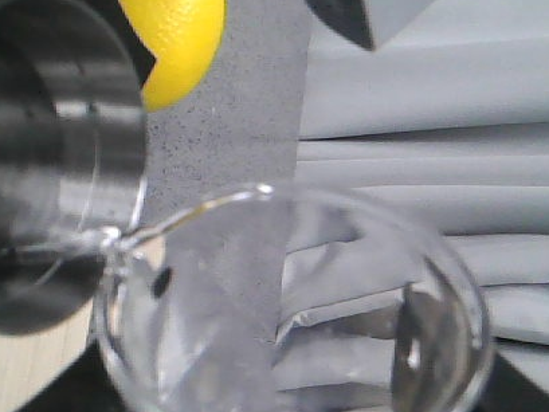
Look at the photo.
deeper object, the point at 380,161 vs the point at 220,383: The point at 380,161
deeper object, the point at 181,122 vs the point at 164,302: The point at 181,122
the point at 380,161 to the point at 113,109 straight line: 54.5 cm
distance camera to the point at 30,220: 10.4 cm
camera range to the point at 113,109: 10.9 cm
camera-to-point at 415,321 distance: 10.7 cm
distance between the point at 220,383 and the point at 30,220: 4.5 cm
